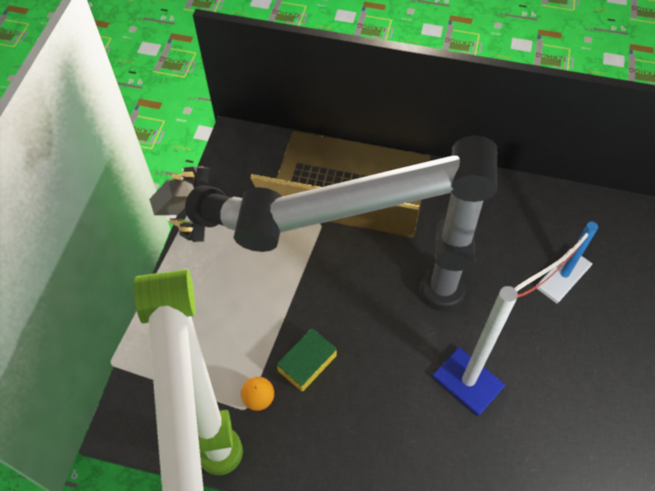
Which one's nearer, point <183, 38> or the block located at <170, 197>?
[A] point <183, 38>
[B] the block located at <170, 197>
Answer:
[B]
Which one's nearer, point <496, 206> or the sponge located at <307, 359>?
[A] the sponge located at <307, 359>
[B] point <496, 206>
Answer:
[A]
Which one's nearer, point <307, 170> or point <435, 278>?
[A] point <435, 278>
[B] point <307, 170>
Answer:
[A]
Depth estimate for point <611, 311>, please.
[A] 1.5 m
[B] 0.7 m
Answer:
[A]
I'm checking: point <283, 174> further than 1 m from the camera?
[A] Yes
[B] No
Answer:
[A]
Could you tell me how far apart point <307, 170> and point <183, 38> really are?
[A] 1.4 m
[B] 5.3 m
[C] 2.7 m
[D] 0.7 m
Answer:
[A]
